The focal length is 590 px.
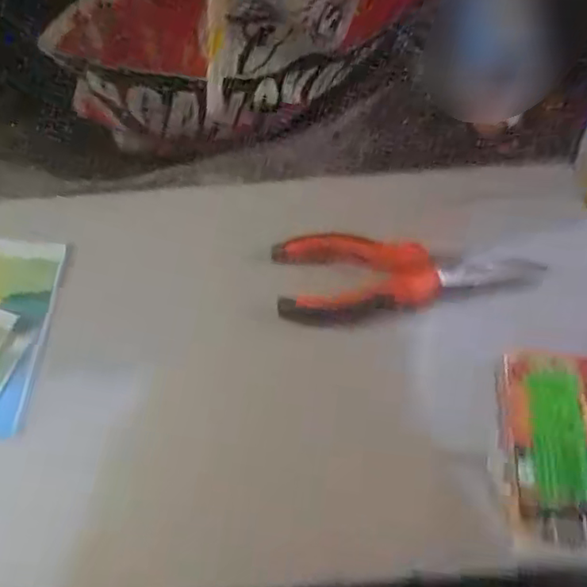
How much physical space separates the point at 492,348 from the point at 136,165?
28.0 centimetres

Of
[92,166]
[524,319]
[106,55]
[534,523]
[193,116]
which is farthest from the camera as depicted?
[92,166]

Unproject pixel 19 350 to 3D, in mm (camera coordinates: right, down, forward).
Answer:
(-156, 32, 335)

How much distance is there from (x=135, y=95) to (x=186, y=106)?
0.030 meters

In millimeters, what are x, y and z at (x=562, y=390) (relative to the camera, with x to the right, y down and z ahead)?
(136, 49, 298)

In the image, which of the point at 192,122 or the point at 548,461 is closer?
the point at 548,461

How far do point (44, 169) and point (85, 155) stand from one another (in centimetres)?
3.1

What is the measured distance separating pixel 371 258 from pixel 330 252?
25 millimetres

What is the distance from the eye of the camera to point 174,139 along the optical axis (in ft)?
1.321

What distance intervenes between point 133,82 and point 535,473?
0.950 feet

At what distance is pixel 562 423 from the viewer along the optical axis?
11.40 inches

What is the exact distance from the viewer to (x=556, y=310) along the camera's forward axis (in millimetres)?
317

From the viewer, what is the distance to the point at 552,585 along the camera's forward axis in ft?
0.771

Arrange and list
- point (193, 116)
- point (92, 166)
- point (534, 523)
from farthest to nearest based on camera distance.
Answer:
point (92, 166) > point (193, 116) > point (534, 523)

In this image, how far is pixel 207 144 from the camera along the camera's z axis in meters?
0.407

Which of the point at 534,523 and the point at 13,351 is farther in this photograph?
the point at 13,351

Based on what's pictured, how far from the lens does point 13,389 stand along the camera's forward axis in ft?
1.071

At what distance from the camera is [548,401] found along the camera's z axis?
0.298m

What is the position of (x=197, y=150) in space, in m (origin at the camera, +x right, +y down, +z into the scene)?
(-0.068, -0.102, 0.418)

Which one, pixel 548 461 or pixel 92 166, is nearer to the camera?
pixel 548 461

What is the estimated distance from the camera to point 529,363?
12.39 inches

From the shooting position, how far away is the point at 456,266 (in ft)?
1.121

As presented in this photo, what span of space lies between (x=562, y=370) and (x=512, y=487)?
67 mm
